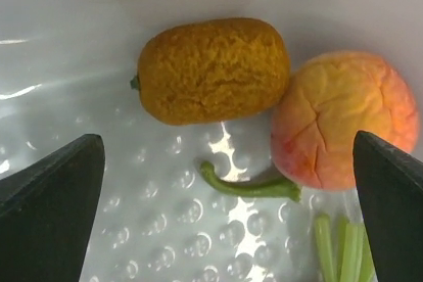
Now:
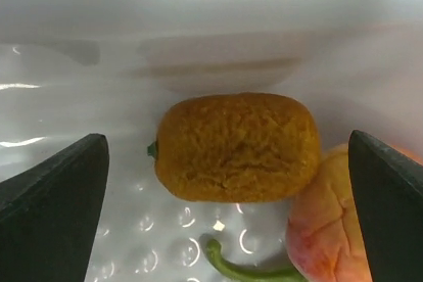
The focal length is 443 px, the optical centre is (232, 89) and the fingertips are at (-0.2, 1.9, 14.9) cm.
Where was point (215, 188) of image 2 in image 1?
[195, 107]
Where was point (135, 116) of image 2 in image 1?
[116, 57]
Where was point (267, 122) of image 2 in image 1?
[234, 41]
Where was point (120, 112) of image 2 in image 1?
[101, 54]
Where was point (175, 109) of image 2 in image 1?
[149, 44]
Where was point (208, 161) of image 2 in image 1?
[185, 83]
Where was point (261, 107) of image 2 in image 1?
[227, 29]
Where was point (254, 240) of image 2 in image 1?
[246, 158]
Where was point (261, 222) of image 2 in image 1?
[249, 141]
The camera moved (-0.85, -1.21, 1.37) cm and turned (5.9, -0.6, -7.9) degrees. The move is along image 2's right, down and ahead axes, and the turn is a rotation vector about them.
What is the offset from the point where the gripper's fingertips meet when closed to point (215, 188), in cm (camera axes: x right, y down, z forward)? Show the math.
In image 1: (195, 107)
Lens distortion: small
Without the rotation = (195, 107) rotated by (-5.9, 0.6, 7.9) degrees = (194, 148)
Parallax in y = 148 - 188 = -40 px
Pixels from centre = 148 - 89 = 59 px
Depth = (focal length * move down - pixels from centre * move ahead) / parallax = (443 * (-1.21) - 59 * 1.37) / (-40) = (-536.03 - 80.83) / (-40) = -616.86 / (-40) = 15.4 cm
Right of the camera = (x - centre x) * depth / focal length = (215 - 232) * 15.4 / 443 = -0.6 cm
Down from the camera = (y - centre y) * depth / focal length = (188 - 89) * 15.4 / 443 = 3.4 cm
From the fingertips = (right, down, depth) - fingertips = (-0.6, 3.4, 15.4) - (-0.2, 1.9, 14.9) = (-0.4, 1.5, 0.5) cm
If I closed now, would that point be between the fingertips? maybe
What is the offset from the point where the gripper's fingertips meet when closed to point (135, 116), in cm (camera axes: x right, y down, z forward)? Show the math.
In image 1: (116, 57)
Lens distortion: small
Without the rotation = (116, 57) rotated by (-5.9, 0.6, 7.9) degrees = (124, 87)
Parallax in y = 87 - 116 = -29 px
Pixels from centre = 87 - 89 = -2 px
Depth = (focal length * move down - pixels from centre * move ahead) / parallax = (443 * (-1.21) - (-2) * 1.37) / (-29) = (-536.03 - (-2.74)) / (-29) = -533.29 / (-29) = 18.4 cm
Right of the camera = (x - centre x) * depth / focal length = (135 - 232) * 18.4 / 443 = -4.0 cm
Down from the camera = (y - centre y) * depth / focal length = (116 - 89) * 18.4 / 443 = 1.1 cm
From the fingertips = (right, down, depth) - fingertips = (-4.0, 1.1, 18.4) - (-0.2, 1.9, 14.9) = (-3.8, -0.8, 3.5) cm
If I closed now, would that point be between the fingertips? no
